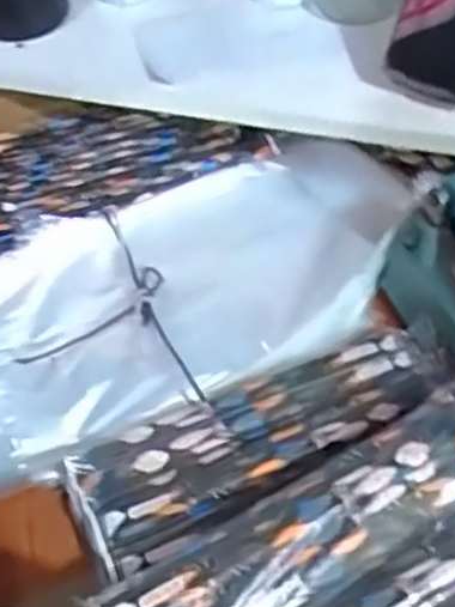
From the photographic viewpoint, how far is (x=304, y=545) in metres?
0.440

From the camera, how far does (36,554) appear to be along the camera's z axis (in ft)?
1.706

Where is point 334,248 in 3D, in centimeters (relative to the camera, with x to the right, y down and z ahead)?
(8.2, -4.2, 61.5)

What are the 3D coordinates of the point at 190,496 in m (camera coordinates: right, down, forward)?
(-0.022, 0.115, 0.487)

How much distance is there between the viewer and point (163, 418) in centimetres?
53.2

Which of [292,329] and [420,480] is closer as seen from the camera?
[420,480]

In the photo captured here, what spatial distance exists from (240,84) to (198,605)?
390 millimetres

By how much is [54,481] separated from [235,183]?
28.0cm

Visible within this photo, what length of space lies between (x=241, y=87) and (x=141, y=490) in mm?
320

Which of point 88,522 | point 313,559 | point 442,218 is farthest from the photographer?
point 442,218

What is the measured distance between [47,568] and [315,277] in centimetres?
27.0

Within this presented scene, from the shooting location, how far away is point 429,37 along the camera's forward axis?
592mm

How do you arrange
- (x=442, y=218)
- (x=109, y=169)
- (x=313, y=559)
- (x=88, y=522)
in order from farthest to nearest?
(x=109, y=169) > (x=442, y=218) > (x=88, y=522) > (x=313, y=559)

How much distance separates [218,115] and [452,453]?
0.308 meters

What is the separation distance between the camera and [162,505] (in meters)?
0.485

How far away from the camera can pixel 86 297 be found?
0.616m

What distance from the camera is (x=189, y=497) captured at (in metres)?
0.487

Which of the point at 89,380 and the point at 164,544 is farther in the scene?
the point at 89,380

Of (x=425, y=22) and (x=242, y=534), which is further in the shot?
(x=425, y=22)

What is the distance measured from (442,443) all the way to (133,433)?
192mm

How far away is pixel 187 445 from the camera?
0.513m

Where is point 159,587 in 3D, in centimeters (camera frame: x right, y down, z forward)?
(-3.5, 14.8, 42.8)

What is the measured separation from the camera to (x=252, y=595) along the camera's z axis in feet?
1.406
